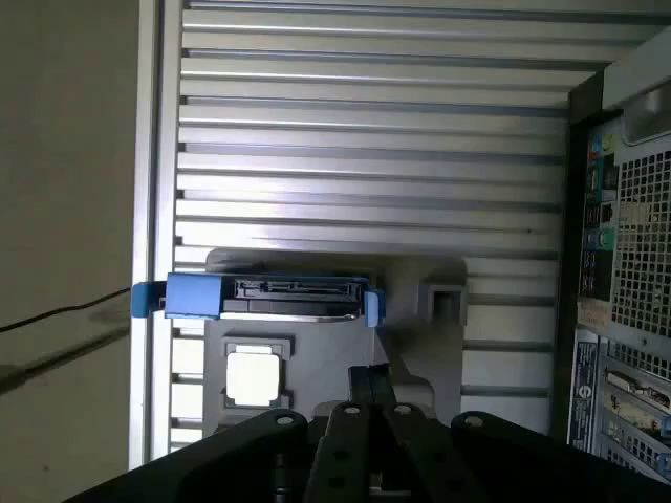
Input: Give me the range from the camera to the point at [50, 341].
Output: Roughly 1173 mm.
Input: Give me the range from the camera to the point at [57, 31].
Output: Roughly 1169 mm.
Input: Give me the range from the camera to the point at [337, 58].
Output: Roughly 356 mm.
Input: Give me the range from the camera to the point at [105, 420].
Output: Roughly 1166 mm.
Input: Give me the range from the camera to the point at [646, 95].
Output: Roughly 270 mm.
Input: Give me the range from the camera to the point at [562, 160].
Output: Roughly 357 mm.
